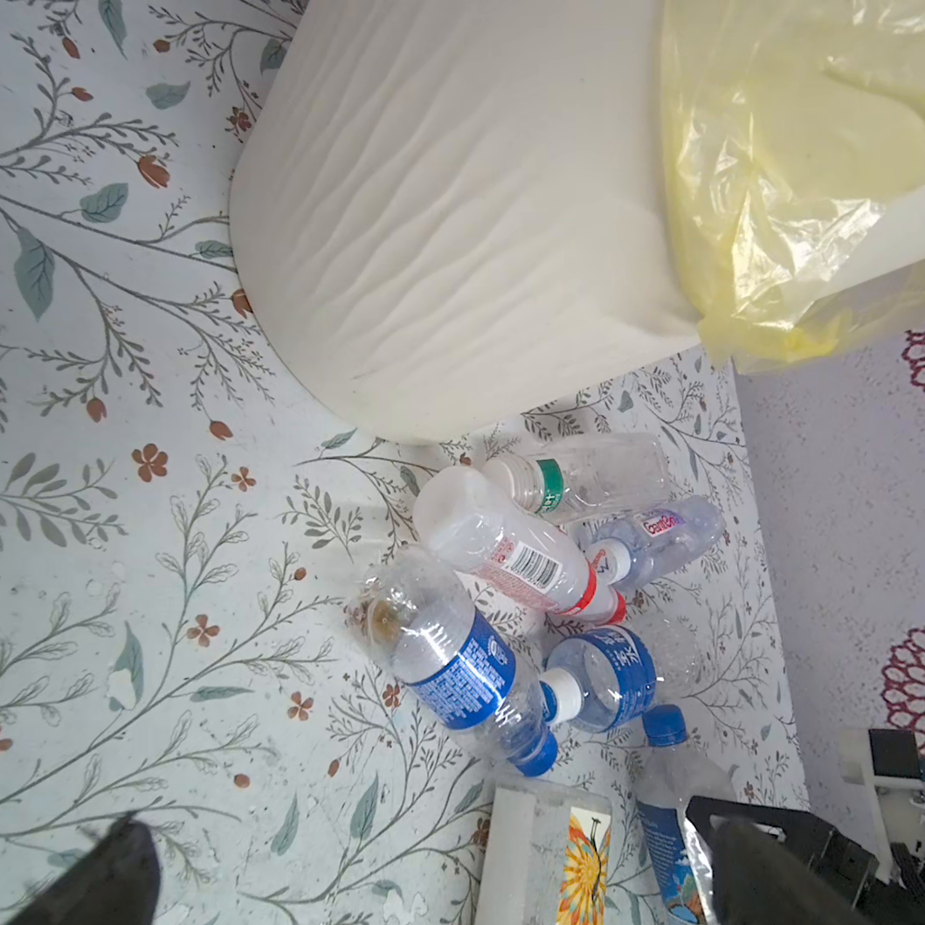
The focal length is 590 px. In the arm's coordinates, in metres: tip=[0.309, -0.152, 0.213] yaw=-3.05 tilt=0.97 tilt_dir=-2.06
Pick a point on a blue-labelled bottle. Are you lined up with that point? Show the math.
Blue-labelled bottle: pixel (424, 635)
Where the gripper would land if lowered straight down: (126, 767)
Error right in the picture ≈ 0.125 m
Error up in the picture ≈ 0.057 m
Picture right, in the arm's axes = (cos(yaw), sin(yaw)) = (cos(-3.05), sin(-3.05)) = (-0.996, -0.091)
Picture up, in the arm's axes = (-sin(yaw), cos(yaw)) = (0.091, -0.996)
Move = error right × picture right + error up × picture up = 0.125 × (-0.996, -0.091) + 0.057 × (0.091, -0.996) = (-0.119, -0.068) m
New position = tip + move = (0.309, -0.152) + (-0.119, -0.068) = (0.190, -0.220) m
Length of the move = √((-0.119)² + (-0.068)²) = 0.137 m
Lined up (within 0.02 m)? 0.137 ≥ 0.02, so no
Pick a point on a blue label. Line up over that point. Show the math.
Blue label: pixel (471, 686)
Where the gripper would land if lowered straight down: (126, 767)
Error right in the picture ≈ 0.152 m
Error up in the picture ≈ 0.032 m
Picture right, in the arm's axes = (cos(yaw), sin(yaw)) = (cos(-3.05), sin(-3.05)) = (-0.996, -0.091)
Picture up, in the arm's axes = (-sin(yaw), cos(yaw)) = (0.091, -0.996)
Move = error right × picture right + error up × picture up = 0.152 × (-0.996, -0.091) + 0.032 × (0.091, -0.996) = (-0.148, -0.046) m
New position = tip + move = (0.309, -0.152) + (-0.148, -0.046) = (0.161, -0.198) m
Length of the move = √((-0.148)² + (-0.046)²) = 0.155 m
Already lined up (within 0.02 m)? 0.155 ≥ 0.02, so no
